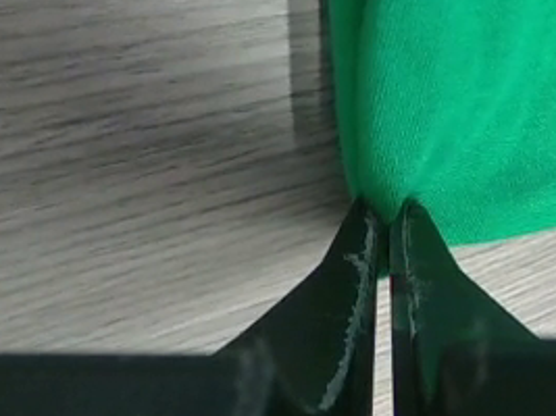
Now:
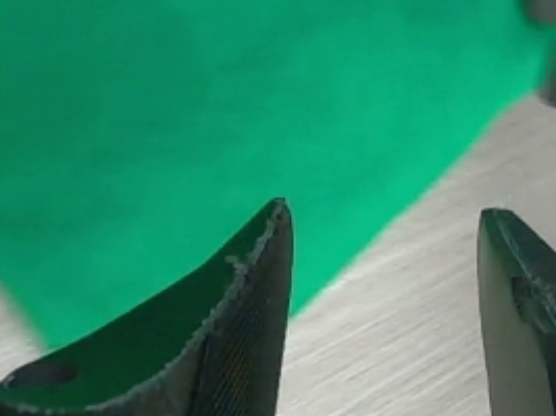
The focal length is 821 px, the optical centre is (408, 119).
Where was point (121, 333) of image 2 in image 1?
on the gripper
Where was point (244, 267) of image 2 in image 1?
on the gripper
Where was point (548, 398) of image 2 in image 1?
on the gripper
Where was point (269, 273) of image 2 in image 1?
on the gripper
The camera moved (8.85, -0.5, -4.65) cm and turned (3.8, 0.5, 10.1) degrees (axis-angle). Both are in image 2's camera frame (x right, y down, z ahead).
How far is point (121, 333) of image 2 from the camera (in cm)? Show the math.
Same point in image 1: it moves with the camera, so can't triangulate
Depth ≈ 8.5 cm
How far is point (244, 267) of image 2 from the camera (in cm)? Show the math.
Same point in image 1: it moves with the camera, so can't triangulate
Depth ≈ 10.7 cm
